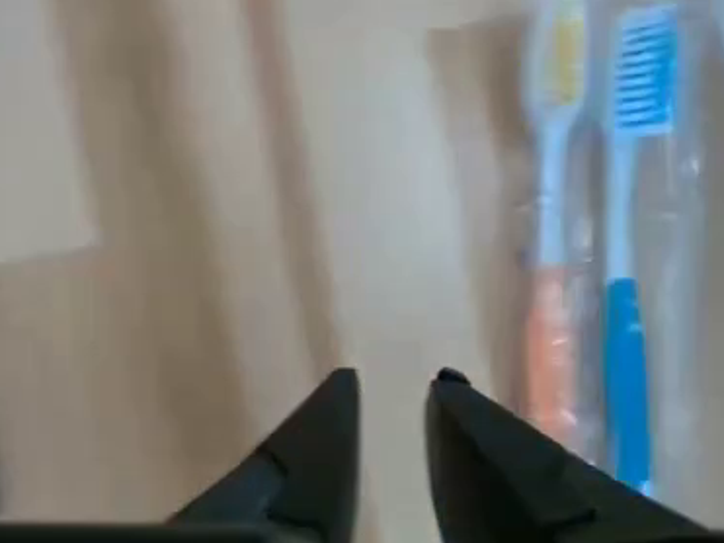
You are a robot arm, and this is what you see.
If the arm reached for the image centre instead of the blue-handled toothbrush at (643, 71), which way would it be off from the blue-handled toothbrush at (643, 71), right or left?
Left
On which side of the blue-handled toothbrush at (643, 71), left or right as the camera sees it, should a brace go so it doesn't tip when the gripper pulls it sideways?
Left
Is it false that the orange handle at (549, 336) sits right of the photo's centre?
No
